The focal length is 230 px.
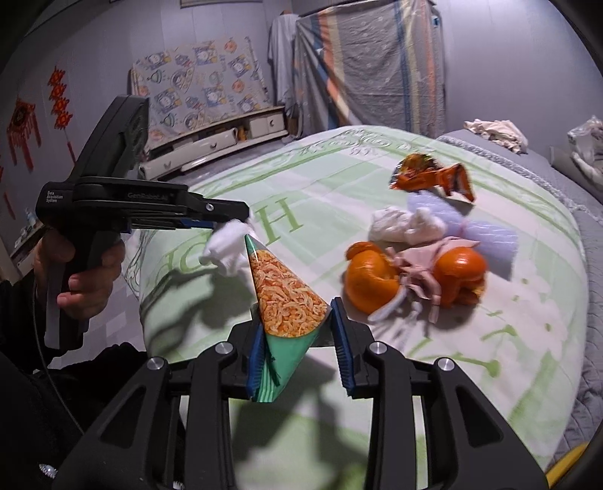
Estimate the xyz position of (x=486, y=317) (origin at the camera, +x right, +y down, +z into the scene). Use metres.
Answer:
(0.164, 0.064, 0.149)

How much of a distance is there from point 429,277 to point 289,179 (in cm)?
30.1

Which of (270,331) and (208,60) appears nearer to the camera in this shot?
(270,331)

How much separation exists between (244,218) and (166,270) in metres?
0.14

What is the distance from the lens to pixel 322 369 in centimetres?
14.4

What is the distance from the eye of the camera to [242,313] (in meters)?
0.19

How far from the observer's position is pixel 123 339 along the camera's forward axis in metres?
0.83

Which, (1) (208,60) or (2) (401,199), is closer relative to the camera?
(2) (401,199)

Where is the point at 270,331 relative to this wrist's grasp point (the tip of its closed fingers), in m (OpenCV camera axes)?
(-0.015, 0.002, -0.033)

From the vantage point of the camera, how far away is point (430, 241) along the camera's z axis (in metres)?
0.20

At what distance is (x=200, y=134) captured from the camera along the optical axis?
230.1 cm

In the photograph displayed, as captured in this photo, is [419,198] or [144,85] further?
[144,85]

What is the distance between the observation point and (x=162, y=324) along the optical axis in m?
0.18

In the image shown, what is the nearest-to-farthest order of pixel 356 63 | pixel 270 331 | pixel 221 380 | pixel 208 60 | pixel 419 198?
pixel 221 380
pixel 270 331
pixel 419 198
pixel 356 63
pixel 208 60

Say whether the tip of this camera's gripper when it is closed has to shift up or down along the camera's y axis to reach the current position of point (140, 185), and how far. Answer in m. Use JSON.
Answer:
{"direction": "up", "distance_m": 0.072}

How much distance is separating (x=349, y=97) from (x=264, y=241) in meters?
2.18

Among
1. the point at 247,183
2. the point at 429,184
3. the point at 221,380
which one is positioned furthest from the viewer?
the point at 247,183

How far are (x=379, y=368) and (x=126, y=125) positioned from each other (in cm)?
20.6

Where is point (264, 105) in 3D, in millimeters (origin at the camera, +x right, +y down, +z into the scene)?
(-487, -1841, 2632)

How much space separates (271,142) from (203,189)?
8.556 ft

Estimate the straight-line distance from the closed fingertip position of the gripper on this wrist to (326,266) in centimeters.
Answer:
10.3

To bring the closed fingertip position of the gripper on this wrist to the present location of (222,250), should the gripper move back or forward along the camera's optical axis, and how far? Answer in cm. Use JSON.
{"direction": "forward", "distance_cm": 3.5}

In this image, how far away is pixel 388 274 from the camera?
18.2 cm

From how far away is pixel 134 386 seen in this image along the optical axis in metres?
0.05

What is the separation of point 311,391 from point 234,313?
0.09m

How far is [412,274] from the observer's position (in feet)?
0.58

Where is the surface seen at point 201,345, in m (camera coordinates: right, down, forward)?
(-0.080, 0.081, 0.161)
